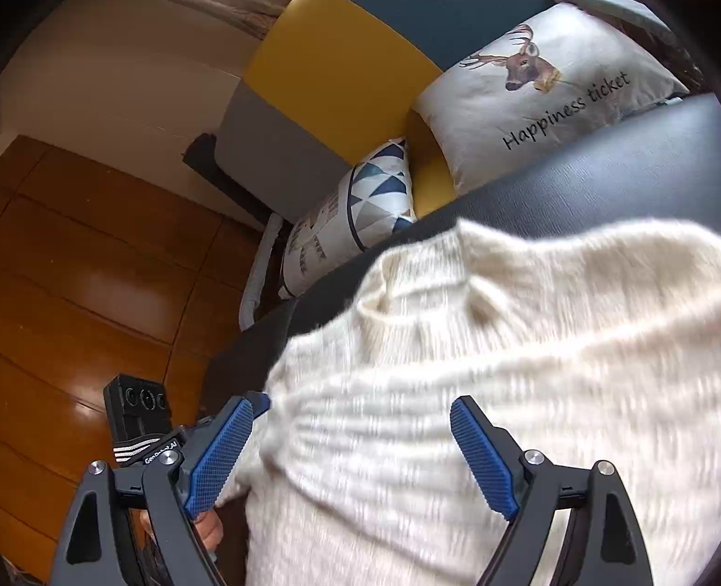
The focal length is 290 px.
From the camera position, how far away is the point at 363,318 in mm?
211

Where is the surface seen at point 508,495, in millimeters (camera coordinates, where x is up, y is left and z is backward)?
(-56, -43, -58)

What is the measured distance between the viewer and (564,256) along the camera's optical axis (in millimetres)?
118

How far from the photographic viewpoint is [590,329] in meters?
0.099

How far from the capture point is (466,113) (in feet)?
1.306

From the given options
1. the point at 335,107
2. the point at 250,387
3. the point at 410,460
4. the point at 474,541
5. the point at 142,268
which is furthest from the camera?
the point at 142,268

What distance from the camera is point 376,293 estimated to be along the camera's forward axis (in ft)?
0.733

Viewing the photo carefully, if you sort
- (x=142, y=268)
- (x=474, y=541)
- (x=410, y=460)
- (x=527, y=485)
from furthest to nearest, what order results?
1. (x=142, y=268)
2. (x=410, y=460)
3. (x=474, y=541)
4. (x=527, y=485)

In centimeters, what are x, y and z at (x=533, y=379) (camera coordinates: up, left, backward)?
(-3.8, -8.1, -11.0)

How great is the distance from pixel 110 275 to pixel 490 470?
4.933 feet

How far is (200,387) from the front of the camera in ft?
3.580

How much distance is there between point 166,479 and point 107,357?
1322 mm

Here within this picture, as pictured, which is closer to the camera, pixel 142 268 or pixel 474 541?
pixel 474 541

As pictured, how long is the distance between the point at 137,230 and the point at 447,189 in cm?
141.7

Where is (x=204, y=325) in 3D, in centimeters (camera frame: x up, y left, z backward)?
(-14.4, 73.8, -120.2)

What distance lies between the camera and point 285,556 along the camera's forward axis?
0.175 metres

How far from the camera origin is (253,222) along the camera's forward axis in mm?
1507

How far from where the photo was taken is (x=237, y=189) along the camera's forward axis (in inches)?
40.21

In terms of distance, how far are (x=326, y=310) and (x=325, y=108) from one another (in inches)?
23.23

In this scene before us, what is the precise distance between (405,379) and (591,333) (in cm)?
11.2

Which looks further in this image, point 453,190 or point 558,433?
point 453,190

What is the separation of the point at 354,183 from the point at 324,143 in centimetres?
21.2
